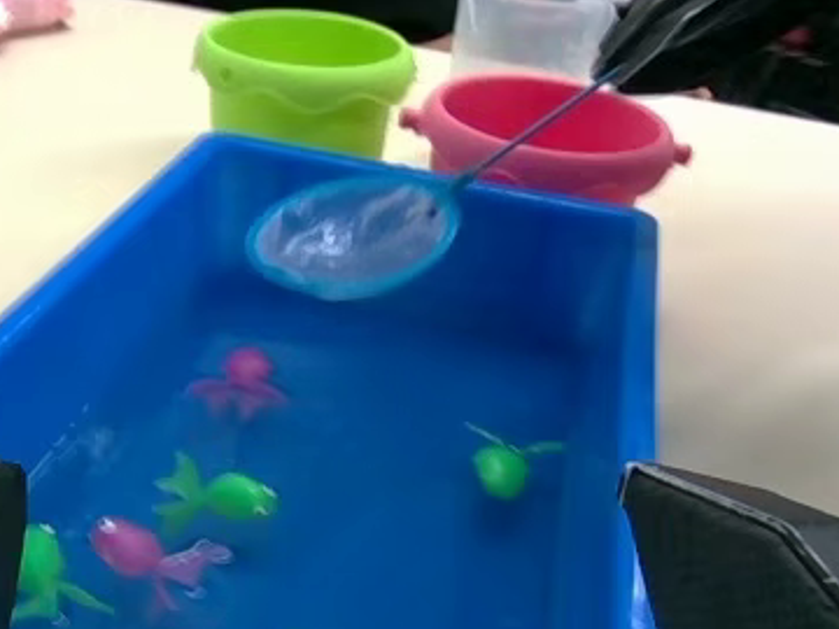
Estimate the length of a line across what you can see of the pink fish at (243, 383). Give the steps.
Actual size ≈ 2.8 cm
Endpoints: (206, 400), (272, 371)
Size in the image = √((272 - 206)² + (400 - 371)²) = 72 px
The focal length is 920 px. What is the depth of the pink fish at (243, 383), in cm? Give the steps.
Distance from the camera = focal length × actual size / size in the image = 920 × 2.8 / 72 = 35.8 cm
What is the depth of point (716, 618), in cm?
8.1
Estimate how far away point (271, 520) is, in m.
0.282
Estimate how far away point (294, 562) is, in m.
0.269
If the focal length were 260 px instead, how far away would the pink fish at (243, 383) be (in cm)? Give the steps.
Distance from the camera = focal length × actual size / size in the image = 260 × 2.8 / 72 = 10.1 cm
